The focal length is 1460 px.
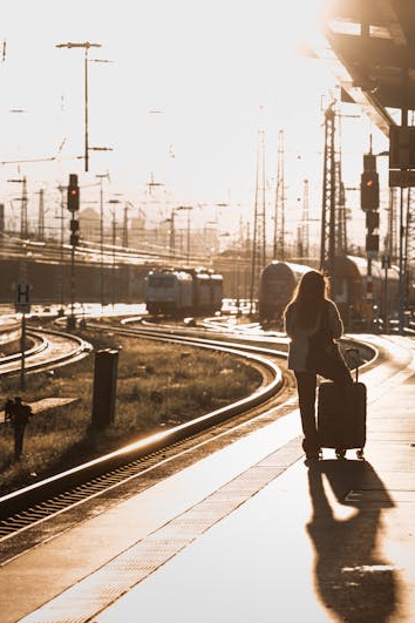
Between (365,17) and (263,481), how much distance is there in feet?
23.1

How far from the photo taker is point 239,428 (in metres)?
18.7

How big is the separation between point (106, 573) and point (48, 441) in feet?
31.9

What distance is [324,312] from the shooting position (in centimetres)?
1403

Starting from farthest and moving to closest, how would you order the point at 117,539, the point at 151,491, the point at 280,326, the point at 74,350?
the point at 280,326 → the point at 74,350 → the point at 151,491 → the point at 117,539

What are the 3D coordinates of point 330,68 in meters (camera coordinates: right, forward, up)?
(1.88, 22.32, 3.72)

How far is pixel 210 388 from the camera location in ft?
92.2

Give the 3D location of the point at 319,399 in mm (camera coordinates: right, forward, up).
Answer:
(1101, 14383, -865)

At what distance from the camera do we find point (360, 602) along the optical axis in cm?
768

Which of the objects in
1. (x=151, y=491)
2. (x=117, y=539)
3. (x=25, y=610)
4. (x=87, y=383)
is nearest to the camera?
(x=25, y=610)

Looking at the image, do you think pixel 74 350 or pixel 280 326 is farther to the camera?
pixel 280 326

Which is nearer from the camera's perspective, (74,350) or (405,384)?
(405,384)

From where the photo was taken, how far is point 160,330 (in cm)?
6202

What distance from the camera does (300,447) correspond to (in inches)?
610

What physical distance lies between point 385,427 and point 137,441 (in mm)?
3009

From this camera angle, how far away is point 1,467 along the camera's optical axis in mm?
15506

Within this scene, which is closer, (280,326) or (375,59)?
(375,59)

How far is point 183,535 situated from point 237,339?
43.6 meters

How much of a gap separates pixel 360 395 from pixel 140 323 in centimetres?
6083

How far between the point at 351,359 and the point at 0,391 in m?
16.7

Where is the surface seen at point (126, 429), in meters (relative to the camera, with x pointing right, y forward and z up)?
(-1.09, 19.60, -1.58)

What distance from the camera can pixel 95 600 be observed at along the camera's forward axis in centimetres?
787

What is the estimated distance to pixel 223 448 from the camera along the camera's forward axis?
16032 mm
